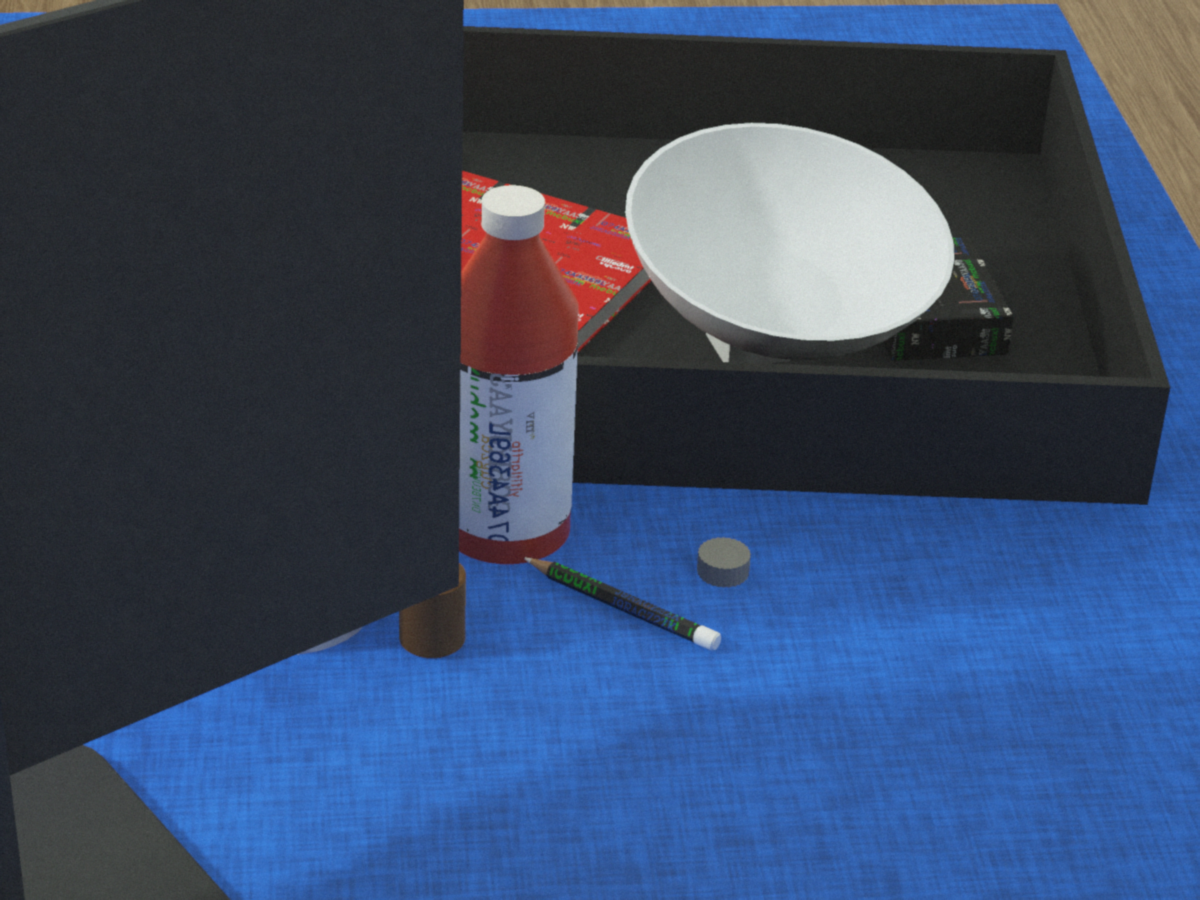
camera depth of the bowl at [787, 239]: 5 feet.
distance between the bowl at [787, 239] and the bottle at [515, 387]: 1 foot.
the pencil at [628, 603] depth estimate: 4 feet.
